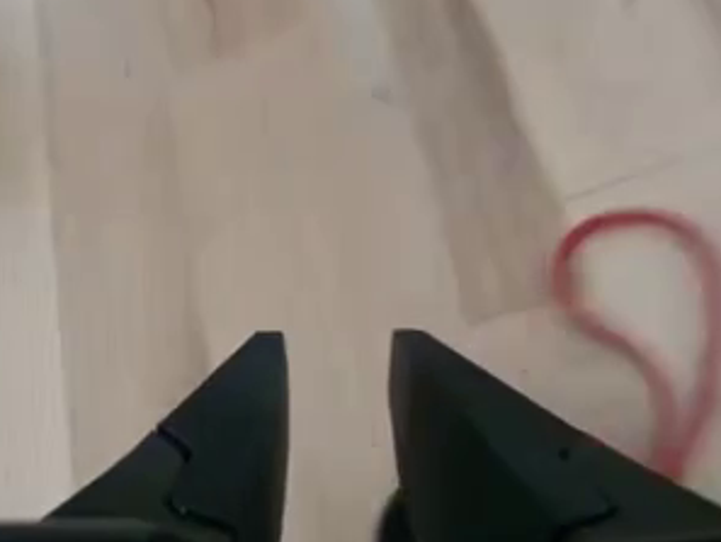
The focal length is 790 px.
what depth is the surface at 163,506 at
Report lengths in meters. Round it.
0.06 m
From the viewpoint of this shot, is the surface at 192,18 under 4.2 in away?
No
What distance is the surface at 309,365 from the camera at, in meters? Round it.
0.20 m
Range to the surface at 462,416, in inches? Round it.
3 in
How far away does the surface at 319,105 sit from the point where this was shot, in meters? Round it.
0.21 m
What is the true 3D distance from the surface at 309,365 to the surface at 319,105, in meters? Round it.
0.07 m
